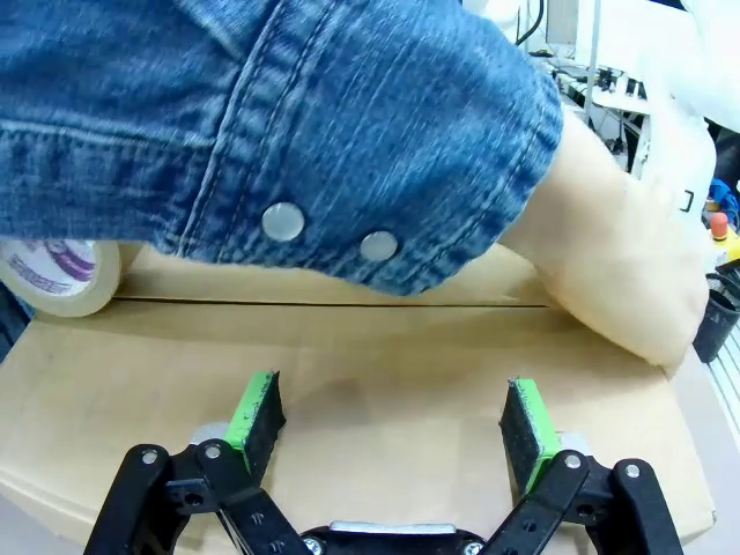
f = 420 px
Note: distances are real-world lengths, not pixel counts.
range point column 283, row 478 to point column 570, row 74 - 2066 millimeters
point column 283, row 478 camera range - 131 millimeters
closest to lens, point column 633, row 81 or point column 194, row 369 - point column 194, row 369
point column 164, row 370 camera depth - 168 millimeters
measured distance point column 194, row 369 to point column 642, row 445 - 187 millimeters
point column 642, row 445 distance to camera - 130 millimeters
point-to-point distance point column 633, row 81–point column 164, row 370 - 1861 millimeters
